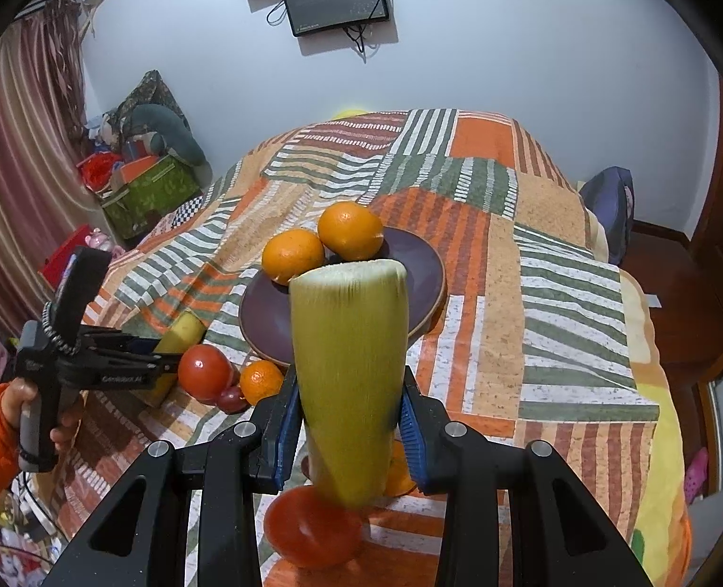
Q: What is the distance between the camera and the point at x=284, y=146? Tell me briefly.
A: 49.4 centimeters or so.
Q: distance camera the point at x=385, y=341
Answer in a sentence.
A: I'd estimate 8.6 centimeters.
Q: How far from the camera would you say the point at x=534, y=307 is? Tell me briefly.
A: Roughly 21.2 centimeters.
Q: distance between the point at x=220, y=115 and the point at x=534, y=307? Answer in a sentence.
A: It comes to 159.5 centimeters.
Q: Now determine: the point at x=459, y=410 or the point at x=220, y=115, which is farther from the camera? Answer in a sentence.
A: The more distant is the point at x=220, y=115.
Q: distance from camera to the point at x=354, y=383? Answer in a sentence.
A: I'd say 8.5 centimeters.
